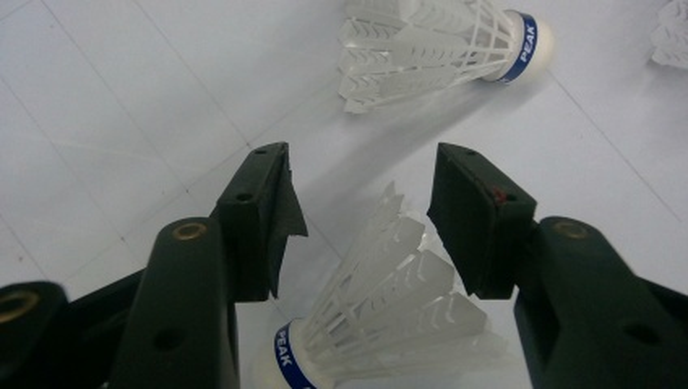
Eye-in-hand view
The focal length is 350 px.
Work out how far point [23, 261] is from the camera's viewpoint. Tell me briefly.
Relative to the camera, point [23, 261] sits at a depth of 133 millimetres.

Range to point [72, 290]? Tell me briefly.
The camera sees point [72, 290] at a depth of 133 millimetres.

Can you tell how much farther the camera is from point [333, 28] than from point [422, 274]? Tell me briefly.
The range offset of point [333, 28] beyond point [422, 274] is 69 millimetres.

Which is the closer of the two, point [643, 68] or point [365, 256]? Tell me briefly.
Between point [643, 68] and point [365, 256], the one more in the foreground is point [365, 256].

